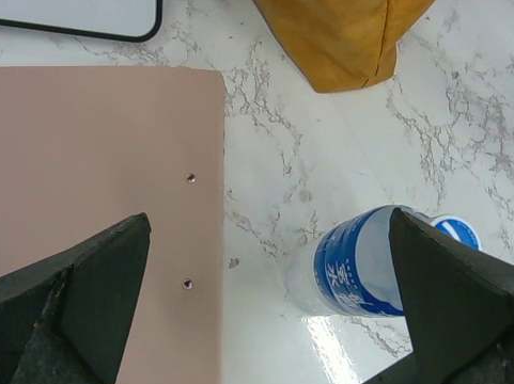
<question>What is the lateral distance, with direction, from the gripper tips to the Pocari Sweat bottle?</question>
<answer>1.6 inches right.</answer>
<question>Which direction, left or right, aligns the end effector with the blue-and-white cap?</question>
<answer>Right.</answer>
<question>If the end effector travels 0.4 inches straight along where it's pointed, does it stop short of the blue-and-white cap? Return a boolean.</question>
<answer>True</answer>
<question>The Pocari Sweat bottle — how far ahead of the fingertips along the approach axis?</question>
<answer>1.0 inches.</answer>
